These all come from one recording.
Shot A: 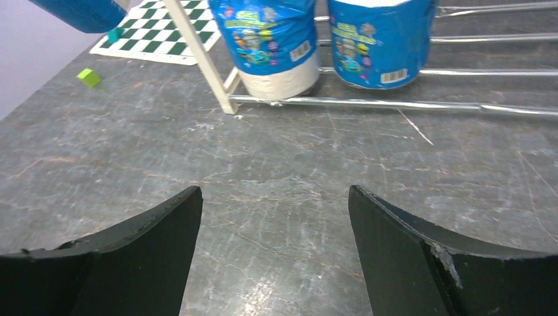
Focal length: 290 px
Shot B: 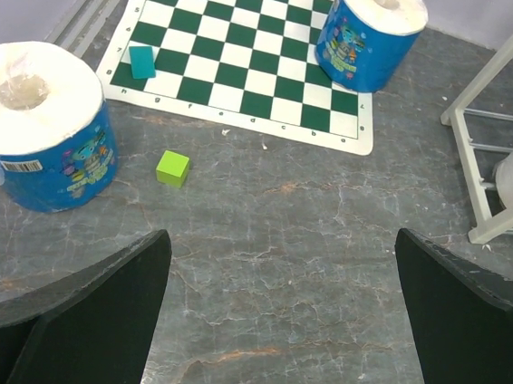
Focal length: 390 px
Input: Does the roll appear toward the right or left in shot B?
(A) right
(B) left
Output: (B)
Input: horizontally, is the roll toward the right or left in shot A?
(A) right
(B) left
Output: (A)
